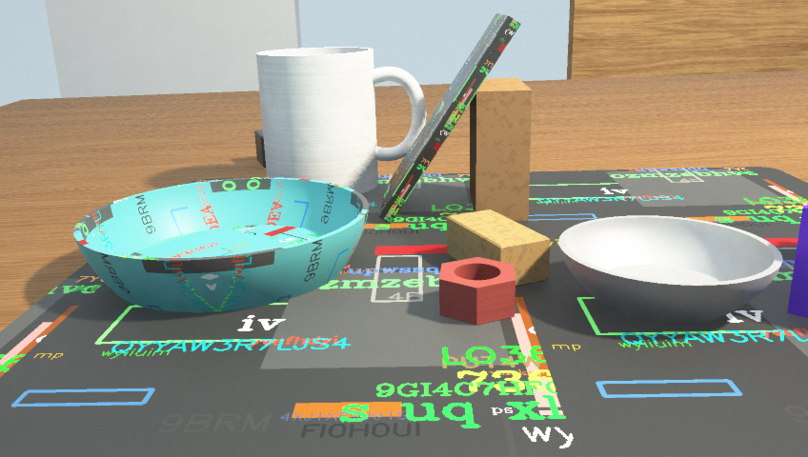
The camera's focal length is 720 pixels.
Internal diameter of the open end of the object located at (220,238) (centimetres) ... 13.9 centimeters
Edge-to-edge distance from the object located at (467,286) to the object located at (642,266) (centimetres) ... 2.1 centimeters
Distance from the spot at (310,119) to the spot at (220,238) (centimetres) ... 11.4 centimeters
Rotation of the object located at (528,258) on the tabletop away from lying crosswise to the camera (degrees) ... 67°
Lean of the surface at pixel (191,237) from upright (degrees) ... 89°
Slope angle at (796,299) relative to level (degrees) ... 90°
